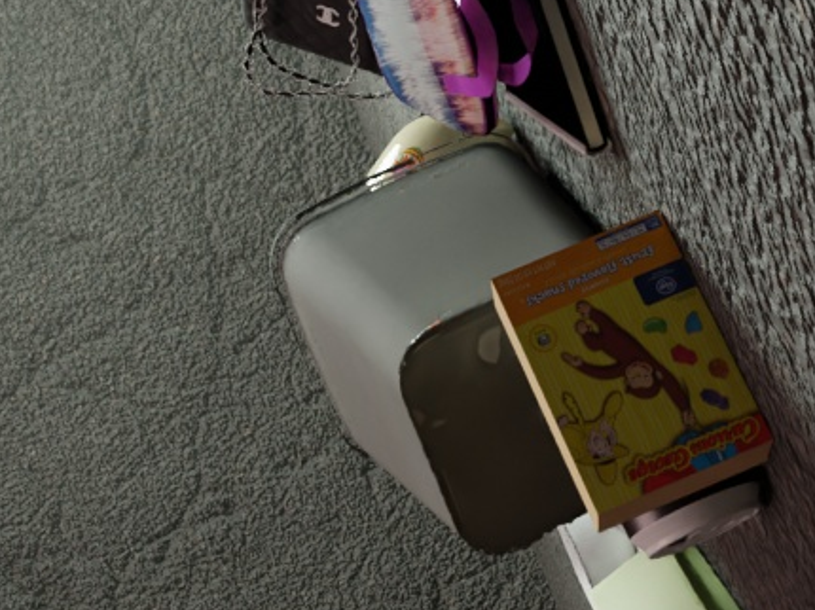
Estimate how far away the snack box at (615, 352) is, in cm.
83.3
